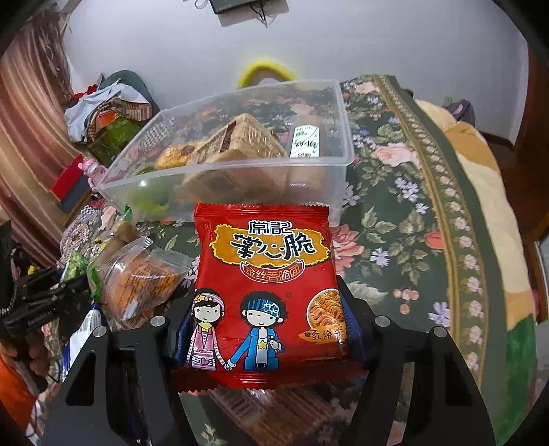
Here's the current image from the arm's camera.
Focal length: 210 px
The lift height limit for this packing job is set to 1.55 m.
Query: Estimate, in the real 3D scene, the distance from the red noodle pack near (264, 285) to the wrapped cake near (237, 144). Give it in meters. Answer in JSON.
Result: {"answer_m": 0.085}
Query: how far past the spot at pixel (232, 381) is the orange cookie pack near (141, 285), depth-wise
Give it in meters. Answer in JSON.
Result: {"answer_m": 0.051}
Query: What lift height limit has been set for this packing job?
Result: The lift height limit is set to 1.55 m.
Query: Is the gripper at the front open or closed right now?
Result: It is closed around a packet, with a dark finger on each side of it.
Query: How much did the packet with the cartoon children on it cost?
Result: The photo doesn't show a price, so I can't tell what it cost.
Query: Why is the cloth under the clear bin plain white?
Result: It isn't plain white; the cloth is dark green with a flower pattern.
